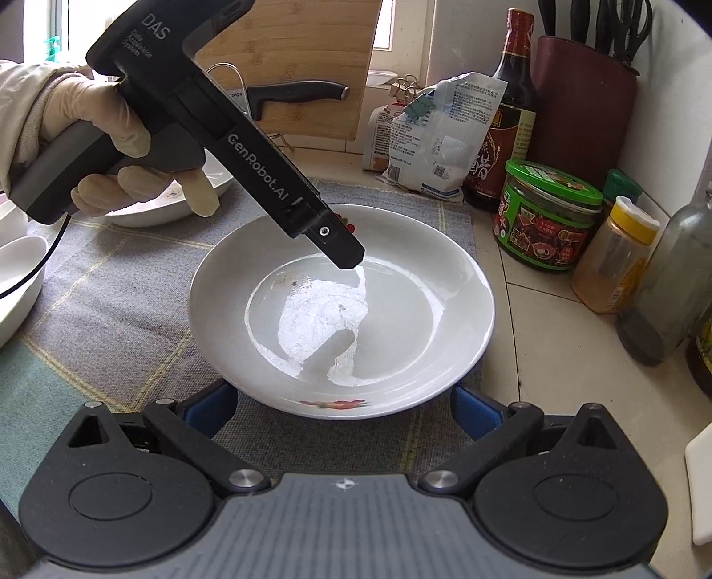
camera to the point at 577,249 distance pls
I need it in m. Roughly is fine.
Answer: 0.25 m.
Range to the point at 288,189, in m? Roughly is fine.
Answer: 0.14 m.
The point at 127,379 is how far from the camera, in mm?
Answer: 168 mm.
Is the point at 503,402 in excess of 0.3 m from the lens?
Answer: No.
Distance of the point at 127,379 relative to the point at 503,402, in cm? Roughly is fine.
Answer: 23 cm.
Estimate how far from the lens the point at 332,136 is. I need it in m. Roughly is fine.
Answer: 0.36 m.
